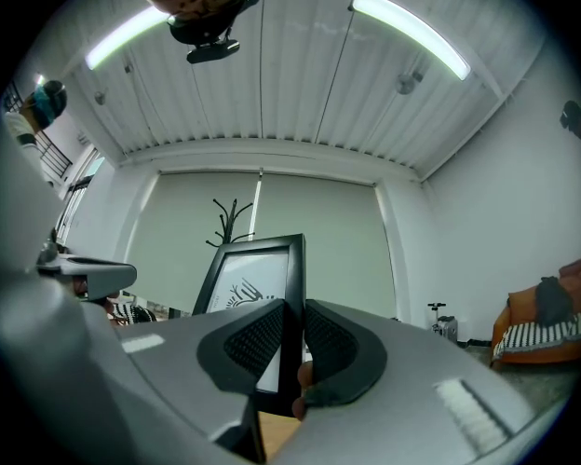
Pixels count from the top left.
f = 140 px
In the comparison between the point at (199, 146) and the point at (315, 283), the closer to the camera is the point at (315, 283).
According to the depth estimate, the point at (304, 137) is 1.66 metres from the camera.
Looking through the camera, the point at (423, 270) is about 1.30 metres away.
